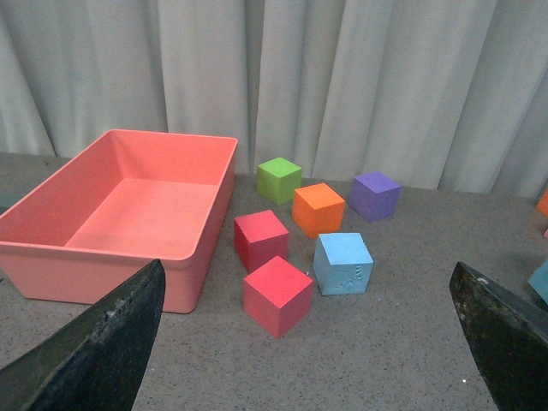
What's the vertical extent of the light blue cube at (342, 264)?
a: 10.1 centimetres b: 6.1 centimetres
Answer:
b
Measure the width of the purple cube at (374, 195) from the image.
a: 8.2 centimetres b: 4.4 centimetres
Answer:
a
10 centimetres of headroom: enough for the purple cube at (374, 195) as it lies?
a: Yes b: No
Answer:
a
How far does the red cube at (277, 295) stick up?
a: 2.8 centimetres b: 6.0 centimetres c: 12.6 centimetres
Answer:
b
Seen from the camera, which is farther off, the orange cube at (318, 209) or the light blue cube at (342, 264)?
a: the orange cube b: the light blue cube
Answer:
a
